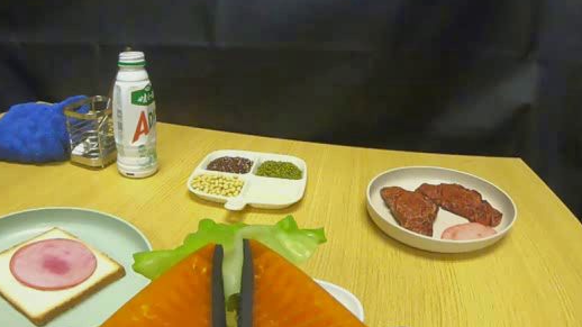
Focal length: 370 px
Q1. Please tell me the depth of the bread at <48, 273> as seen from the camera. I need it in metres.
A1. 0.270

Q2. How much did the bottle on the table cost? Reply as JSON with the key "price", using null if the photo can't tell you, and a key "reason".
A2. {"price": null, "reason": "The photo does not show what the bottle cost."}

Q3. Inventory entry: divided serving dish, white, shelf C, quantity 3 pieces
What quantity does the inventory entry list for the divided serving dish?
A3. The entry lists a quantity of 3 pieces.

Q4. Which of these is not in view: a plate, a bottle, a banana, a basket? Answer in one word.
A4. Banana

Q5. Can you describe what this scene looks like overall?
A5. A wooden table stands in front of a dark backdrop, with several dishes and food items laid out on it. An orange gripper at the bottom of the view is holding a leafy green piece, and a bottle, a small wire basket and something fuzzy and blue sit toward the left.

